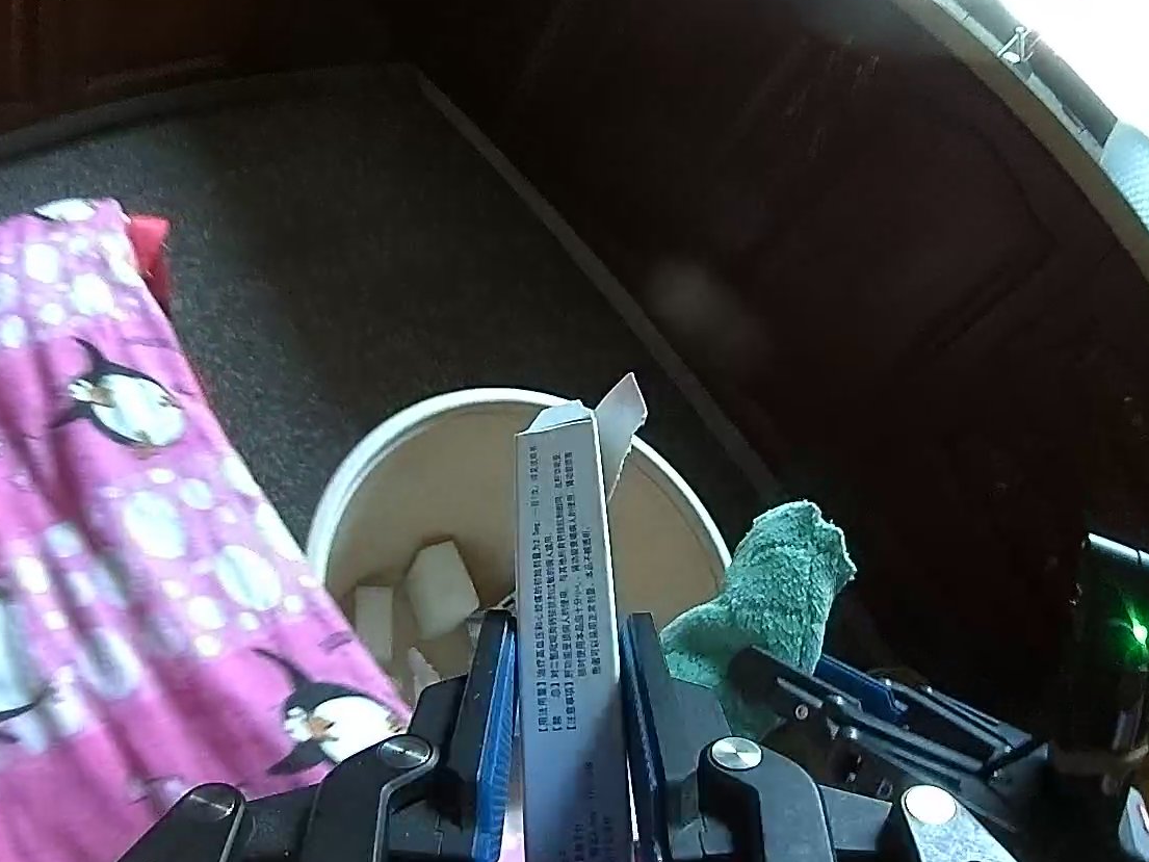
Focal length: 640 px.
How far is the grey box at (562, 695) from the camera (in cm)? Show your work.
True size ≈ 1.7 cm
Edge pixels: (520, 698), (620, 692)
Apparent size = sqrt((620 - 520)^2 + (698 - 692)^2) = 100 px
Distance from the camera = focal length * true size / apparent size = 640 * 1.7 / 100 = 10.9 cm
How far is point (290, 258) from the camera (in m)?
0.942
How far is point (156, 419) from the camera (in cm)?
20.0
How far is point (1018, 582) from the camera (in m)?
0.846
